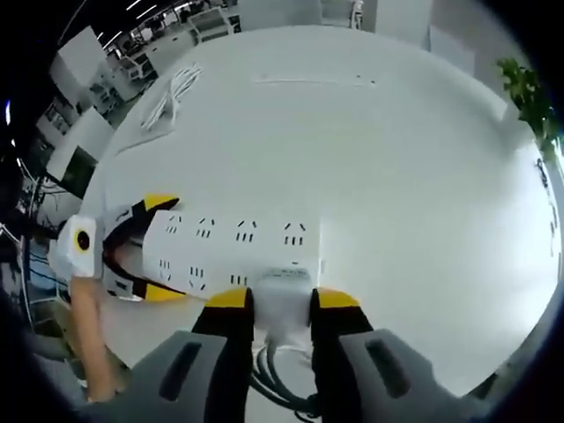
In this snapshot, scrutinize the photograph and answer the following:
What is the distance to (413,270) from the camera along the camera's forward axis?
164mm

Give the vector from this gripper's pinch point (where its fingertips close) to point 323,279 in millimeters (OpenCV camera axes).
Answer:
(32, 16, 49)

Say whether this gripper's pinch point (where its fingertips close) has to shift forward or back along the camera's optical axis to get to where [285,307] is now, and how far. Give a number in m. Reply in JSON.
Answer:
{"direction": "back", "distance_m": 0.037}

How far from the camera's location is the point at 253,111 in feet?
0.914

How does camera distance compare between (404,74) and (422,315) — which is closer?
(422,315)

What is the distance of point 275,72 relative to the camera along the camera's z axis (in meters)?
0.326

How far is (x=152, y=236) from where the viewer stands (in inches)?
7.28

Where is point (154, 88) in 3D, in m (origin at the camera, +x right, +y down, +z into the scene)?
(-0.439, -0.421, 0.428)

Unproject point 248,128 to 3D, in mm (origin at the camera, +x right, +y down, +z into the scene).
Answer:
(-51, -126, 264)

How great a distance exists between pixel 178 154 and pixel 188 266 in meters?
0.194

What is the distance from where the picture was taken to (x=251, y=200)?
0.218m

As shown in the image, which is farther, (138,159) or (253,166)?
(138,159)

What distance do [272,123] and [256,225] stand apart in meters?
0.167

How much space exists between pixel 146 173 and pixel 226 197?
0.607ft

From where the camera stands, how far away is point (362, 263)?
177mm

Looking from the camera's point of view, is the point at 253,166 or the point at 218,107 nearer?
the point at 253,166

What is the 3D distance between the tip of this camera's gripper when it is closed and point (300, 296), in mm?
34

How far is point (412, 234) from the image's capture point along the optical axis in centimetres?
17.8

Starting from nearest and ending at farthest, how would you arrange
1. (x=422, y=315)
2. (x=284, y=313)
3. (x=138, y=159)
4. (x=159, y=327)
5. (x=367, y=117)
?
(x=284, y=313), (x=422, y=315), (x=159, y=327), (x=367, y=117), (x=138, y=159)

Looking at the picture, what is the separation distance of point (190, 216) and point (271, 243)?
0.102 metres

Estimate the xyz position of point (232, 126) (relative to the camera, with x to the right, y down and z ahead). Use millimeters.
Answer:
(-79, -134, 271)

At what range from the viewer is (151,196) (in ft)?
0.682

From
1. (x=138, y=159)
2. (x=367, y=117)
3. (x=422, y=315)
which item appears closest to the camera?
(x=422, y=315)

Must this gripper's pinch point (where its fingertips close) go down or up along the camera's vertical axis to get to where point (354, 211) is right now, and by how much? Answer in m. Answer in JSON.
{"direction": "up", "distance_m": 0.053}

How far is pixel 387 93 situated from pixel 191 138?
1.240ft

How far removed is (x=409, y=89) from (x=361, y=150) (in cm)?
26.4

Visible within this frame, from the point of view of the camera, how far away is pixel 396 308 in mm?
153
